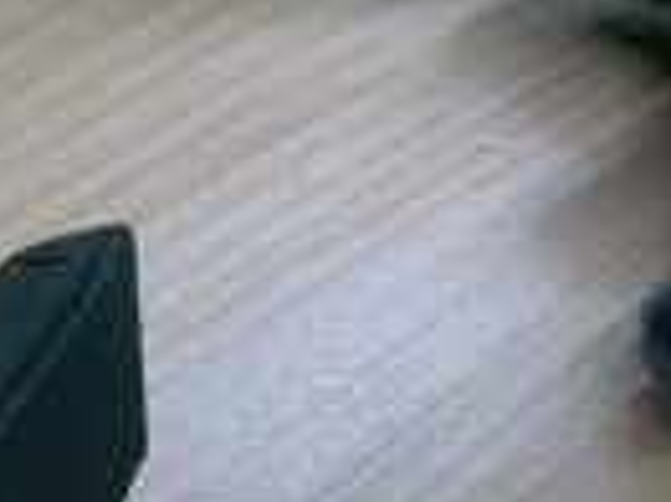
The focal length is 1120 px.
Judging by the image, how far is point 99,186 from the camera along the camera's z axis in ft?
0.541

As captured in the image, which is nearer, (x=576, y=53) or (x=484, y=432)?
(x=484, y=432)

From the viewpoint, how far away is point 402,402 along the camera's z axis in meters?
0.143

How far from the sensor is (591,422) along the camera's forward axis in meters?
0.141

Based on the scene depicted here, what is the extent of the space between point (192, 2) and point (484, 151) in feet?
0.187

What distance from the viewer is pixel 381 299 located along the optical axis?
153mm

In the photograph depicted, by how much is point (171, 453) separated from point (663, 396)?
64mm

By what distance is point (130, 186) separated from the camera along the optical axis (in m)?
0.165

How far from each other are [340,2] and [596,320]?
7.2cm

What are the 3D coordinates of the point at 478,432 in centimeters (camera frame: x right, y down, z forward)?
(1.8, 2.3, 14.1)

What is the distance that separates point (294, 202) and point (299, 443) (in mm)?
39

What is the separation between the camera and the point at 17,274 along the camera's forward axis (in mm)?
90

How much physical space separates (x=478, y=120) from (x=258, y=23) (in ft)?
0.135

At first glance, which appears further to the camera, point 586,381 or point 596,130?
point 596,130

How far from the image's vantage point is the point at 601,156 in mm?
167

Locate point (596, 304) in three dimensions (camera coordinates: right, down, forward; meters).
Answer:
(0.036, 0.007, 0.152)

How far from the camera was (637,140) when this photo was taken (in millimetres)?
169

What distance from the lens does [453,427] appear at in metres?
0.141

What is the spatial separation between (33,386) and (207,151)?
97mm

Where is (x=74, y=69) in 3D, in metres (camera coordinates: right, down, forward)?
(-0.041, -0.029, 0.179)
